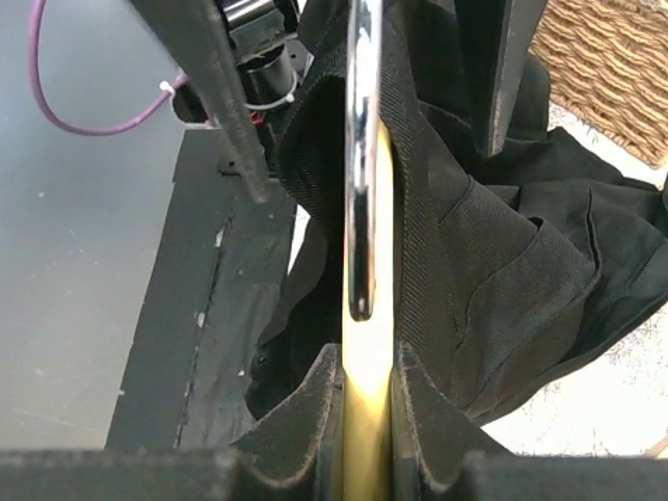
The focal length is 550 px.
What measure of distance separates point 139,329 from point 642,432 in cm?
40.3

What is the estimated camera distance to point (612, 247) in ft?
1.152

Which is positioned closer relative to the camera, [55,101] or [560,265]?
[560,265]

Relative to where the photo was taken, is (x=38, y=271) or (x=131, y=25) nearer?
(x=38, y=271)

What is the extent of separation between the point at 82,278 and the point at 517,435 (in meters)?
0.391

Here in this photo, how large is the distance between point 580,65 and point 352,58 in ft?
1.403

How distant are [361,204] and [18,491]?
0.312 ft

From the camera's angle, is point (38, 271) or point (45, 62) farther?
point (45, 62)

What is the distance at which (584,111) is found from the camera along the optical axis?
0.505 metres

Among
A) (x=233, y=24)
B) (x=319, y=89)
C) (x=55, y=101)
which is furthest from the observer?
(x=55, y=101)

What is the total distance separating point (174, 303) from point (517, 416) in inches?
11.57

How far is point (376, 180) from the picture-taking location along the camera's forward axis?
0.128 metres

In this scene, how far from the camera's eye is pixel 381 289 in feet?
0.402

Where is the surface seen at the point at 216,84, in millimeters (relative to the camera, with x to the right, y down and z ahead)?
(-32, -45, 156)

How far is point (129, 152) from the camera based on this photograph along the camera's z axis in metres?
0.568

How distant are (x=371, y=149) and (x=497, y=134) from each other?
8.3cm

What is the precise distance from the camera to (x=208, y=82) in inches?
6.10

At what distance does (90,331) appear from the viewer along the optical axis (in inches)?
18.77

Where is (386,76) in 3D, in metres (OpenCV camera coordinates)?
(0.013, -0.043, 0.138)

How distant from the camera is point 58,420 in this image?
1.452 ft

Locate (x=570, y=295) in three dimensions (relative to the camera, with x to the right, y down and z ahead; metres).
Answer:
(0.125, 0.023, 0.281)

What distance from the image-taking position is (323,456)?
77 mm

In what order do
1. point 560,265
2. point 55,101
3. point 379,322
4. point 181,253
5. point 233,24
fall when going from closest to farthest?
1. point 379,322
2. point 560,265
3. point 233,24
4. point 181,253
5. point 55,101
